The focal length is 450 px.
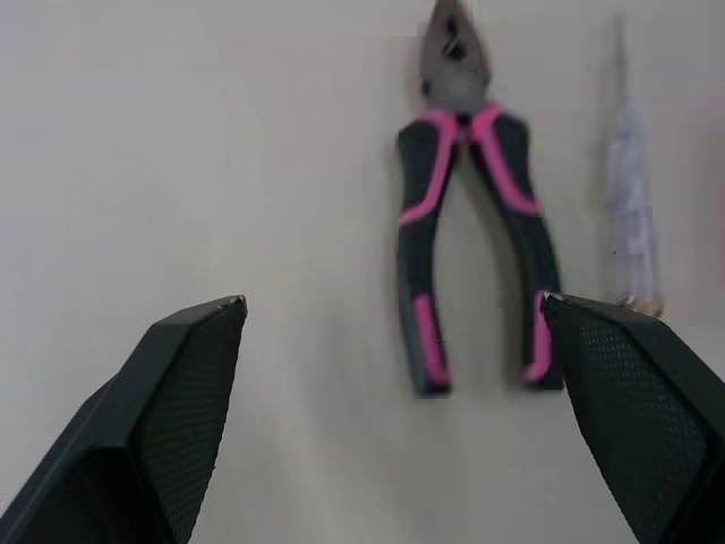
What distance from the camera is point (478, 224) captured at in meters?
0.193

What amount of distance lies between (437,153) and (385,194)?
0.031m

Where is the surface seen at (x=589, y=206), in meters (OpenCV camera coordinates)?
(0.098, -0.028, 0.187)

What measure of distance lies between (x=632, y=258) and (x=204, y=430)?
0.568 feet

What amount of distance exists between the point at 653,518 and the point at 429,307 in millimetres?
107

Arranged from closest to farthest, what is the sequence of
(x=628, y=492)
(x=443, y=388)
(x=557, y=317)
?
(x=628, y=492), (x=557, y=317), (x=443, y=388)

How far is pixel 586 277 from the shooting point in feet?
0.590

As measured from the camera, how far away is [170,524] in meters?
0.064

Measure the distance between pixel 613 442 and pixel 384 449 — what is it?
108 millimetres

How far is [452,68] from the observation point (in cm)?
19.5

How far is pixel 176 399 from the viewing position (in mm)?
66

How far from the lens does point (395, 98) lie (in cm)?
21.1

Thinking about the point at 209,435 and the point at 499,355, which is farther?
the point at 499,355

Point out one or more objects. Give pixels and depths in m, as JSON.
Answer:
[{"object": "pliers", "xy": [457, 82], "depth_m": 0.194}]

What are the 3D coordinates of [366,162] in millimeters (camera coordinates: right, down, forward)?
(3, -50, 204)

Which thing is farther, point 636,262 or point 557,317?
point 636,262

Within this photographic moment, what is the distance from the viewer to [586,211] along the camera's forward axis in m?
0.186

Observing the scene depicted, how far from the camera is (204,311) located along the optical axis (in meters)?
0.082
